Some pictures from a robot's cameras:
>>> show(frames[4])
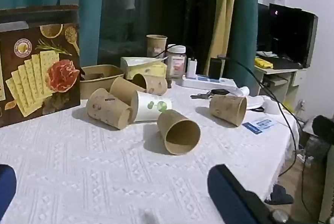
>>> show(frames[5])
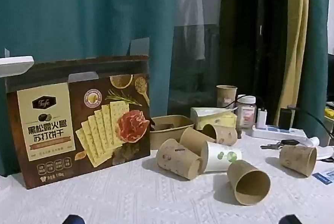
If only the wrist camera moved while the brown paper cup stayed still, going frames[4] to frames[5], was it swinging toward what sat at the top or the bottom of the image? the top
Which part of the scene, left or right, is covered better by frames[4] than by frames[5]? right
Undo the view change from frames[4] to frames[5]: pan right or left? right
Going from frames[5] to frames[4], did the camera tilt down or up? down
